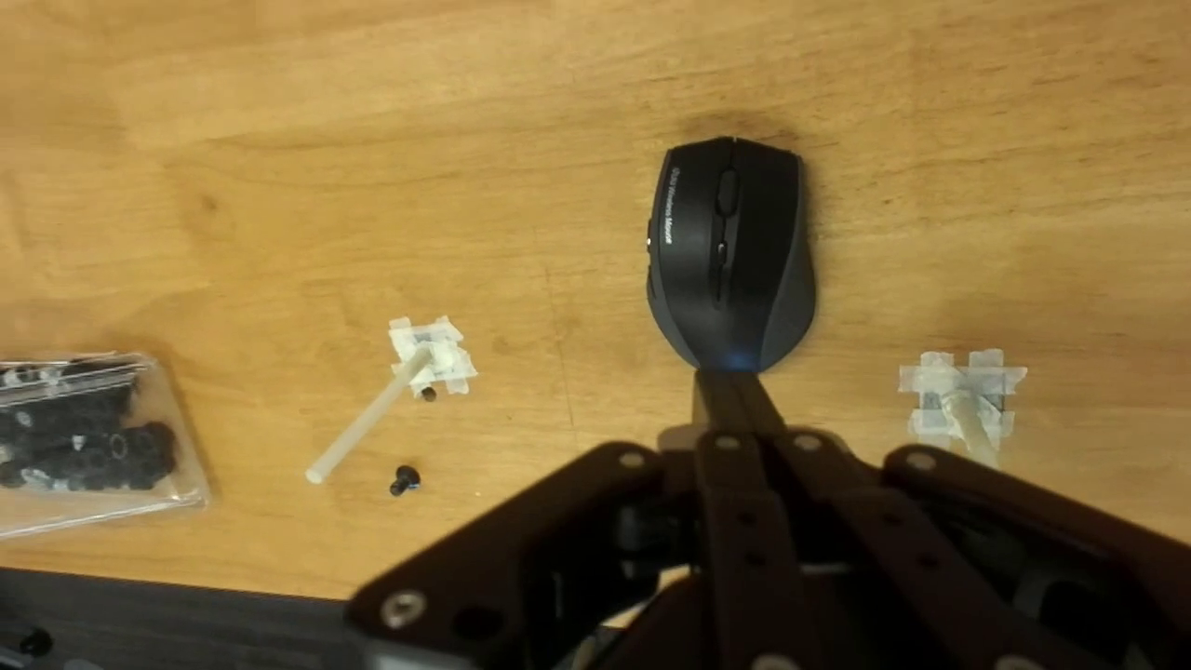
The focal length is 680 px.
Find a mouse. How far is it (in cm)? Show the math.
Position in the image: (729, 233)
Endpoints: (650, 257), (811, 254)
Apparent size = √((811 - 650)² + (257 - 254)²) = 161 px
True size ≈ 6.5 cm
Depth = focal length × true size / apparent size = 680 × 6.5 / 161 = 27.5 cm
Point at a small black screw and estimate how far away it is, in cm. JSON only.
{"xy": [407, 480], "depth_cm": 39.7}
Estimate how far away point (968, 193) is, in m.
0.266
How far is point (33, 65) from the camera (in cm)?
36.5
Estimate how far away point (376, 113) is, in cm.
32.1
